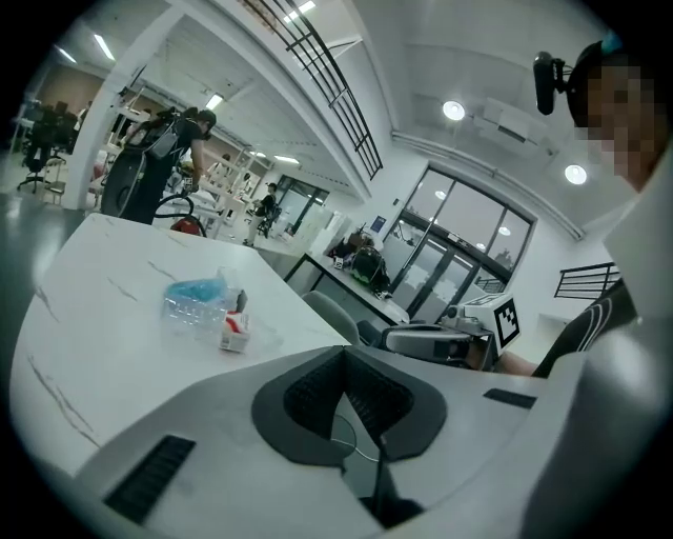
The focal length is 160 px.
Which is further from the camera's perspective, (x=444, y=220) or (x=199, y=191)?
(x=444, y=220)

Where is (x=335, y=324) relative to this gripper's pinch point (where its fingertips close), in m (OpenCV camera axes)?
(-0.025, 0.171, 0.505)

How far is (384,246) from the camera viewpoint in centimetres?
446.7

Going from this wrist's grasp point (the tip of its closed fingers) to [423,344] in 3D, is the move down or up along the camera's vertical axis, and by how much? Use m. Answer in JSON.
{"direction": "down", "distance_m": 0.032}

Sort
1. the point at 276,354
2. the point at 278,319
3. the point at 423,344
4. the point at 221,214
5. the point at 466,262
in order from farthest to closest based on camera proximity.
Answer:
the point at 466,262 > the point at 221,214 > the point at 278,319 > the point at 276,354 > the point at 423,344

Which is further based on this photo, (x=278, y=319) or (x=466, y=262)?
(x=466, y=262)

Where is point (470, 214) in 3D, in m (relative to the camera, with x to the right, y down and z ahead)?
(3.587, -1.503, 3.539)

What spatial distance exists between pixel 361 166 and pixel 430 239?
264.8cm

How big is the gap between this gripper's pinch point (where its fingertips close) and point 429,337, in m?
0.107

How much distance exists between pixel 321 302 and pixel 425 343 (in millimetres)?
514

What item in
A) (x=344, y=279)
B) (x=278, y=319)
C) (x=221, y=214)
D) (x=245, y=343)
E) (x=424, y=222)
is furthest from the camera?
(x=424, y=222)

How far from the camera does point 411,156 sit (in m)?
4.067

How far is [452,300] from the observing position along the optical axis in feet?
11.668

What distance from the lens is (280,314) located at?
0.432 m

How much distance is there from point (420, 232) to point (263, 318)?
4586 millimetres

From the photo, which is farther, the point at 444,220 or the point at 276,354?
the point at 444,220

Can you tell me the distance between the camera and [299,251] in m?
4.844

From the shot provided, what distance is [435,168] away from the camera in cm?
400.7

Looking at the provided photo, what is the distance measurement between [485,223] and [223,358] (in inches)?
210.97

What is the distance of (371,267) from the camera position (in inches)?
56.97

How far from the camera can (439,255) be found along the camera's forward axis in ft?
12.590

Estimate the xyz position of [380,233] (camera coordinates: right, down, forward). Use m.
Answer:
(1.105, -0.987, 4.284)

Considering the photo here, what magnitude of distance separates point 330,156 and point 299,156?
1.572 meters

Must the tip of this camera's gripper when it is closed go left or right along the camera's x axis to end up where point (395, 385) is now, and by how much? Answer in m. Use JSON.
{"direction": "right", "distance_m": 0.018}

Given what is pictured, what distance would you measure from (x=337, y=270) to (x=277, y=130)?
12.415 feet

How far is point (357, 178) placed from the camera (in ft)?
12.191

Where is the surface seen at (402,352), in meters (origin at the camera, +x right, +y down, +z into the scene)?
(0.070, 0.094, 0.161)
